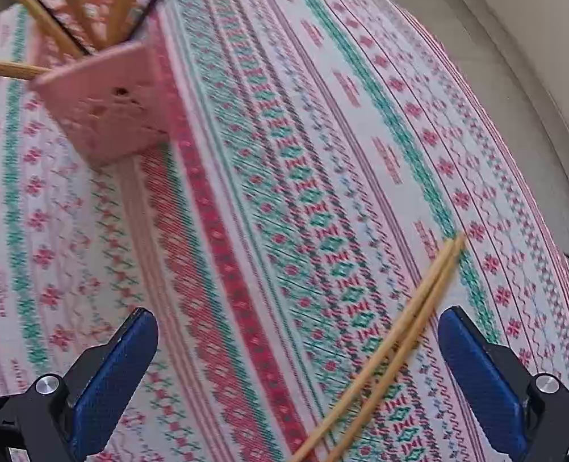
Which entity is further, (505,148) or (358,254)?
(505,148)

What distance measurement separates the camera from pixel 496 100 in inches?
25.80

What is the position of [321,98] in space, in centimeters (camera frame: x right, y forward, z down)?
(3.0, 27.2, -10.9)

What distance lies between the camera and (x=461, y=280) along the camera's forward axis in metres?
0.242

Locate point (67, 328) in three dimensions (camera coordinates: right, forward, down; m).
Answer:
(-0.149, 0.200, 0.068)

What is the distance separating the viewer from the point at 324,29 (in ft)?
0.980

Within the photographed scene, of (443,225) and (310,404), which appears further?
(443,225)

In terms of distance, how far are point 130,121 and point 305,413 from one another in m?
0.219

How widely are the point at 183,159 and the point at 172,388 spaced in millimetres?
158

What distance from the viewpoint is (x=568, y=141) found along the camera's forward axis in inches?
22.67

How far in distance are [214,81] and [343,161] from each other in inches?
4.92

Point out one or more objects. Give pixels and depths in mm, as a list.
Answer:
- pink holder [113, 112]: 188 mm

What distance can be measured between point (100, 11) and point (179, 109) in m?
0.103

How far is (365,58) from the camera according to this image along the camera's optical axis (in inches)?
11.49

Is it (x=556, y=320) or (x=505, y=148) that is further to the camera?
(x=505, y=148)

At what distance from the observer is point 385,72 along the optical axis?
0.951ft

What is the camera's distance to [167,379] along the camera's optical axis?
0.202 m

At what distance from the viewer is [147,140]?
0.232 meters
